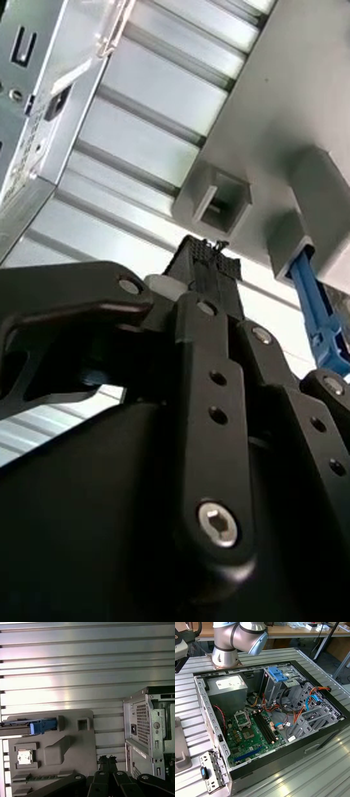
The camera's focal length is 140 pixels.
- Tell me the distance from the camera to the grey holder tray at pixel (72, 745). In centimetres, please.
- 36.6 centimetres
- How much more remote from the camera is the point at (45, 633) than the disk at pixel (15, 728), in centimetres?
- 16.2 centimetres
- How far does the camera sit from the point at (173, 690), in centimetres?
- 20.2 centimetres
